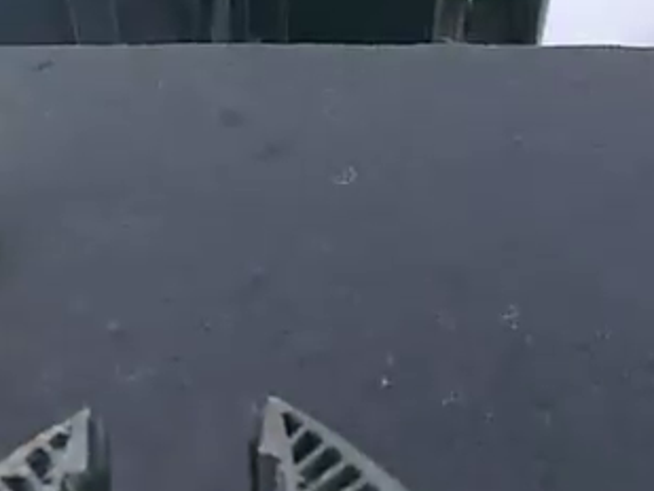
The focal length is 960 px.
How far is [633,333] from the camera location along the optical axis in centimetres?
28.3

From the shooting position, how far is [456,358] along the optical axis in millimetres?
275

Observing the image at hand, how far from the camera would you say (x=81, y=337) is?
0.281 m

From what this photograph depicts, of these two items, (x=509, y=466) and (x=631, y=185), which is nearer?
(x=509, y=466)

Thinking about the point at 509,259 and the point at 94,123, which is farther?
the point at 94,123

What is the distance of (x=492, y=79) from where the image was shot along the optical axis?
1.291 feet

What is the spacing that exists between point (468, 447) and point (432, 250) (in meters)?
0.080

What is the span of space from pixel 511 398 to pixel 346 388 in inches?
1.70

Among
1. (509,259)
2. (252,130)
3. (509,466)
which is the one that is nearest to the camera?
(509,466)

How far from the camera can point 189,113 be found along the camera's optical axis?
1.251 feet

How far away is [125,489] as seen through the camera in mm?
237

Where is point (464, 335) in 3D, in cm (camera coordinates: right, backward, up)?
(3.9, -28.2, -2.6)

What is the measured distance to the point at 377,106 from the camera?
15.01 inches

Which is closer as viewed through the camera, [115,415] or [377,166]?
[115,415]

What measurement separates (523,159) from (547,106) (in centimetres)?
3.7

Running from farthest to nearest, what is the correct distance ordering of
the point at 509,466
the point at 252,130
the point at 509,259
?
the point at 252,130
the point at 509,259
the point at 509,466

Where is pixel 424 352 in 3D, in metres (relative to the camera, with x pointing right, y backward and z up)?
(0.027, -0.277, -0.030)

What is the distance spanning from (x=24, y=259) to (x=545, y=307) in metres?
0.165

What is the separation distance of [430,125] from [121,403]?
169mm

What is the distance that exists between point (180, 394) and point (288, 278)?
2.28 inches

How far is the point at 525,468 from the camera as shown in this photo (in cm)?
24.5

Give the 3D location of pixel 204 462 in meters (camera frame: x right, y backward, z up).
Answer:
(-0.031, -0.245, -0.056)

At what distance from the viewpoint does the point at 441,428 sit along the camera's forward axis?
0.836 feet
